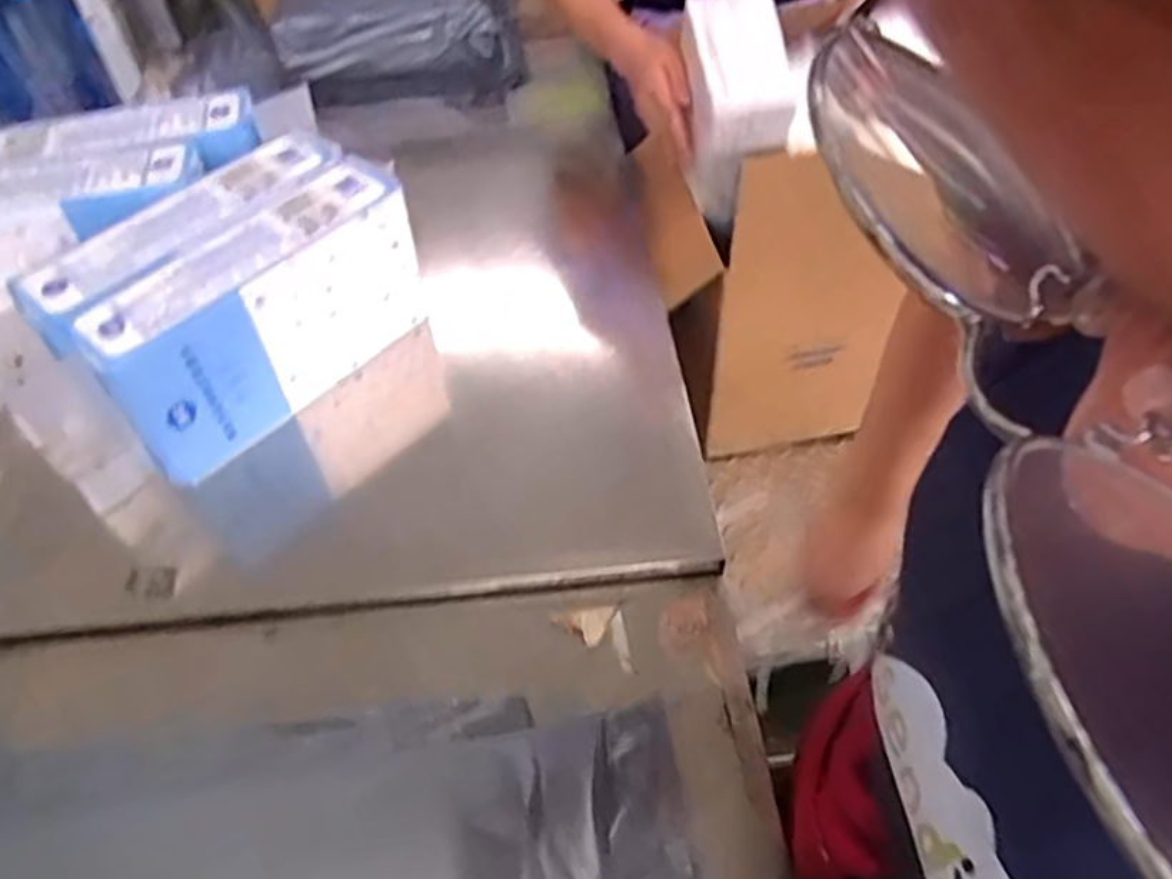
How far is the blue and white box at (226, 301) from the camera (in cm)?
82.2
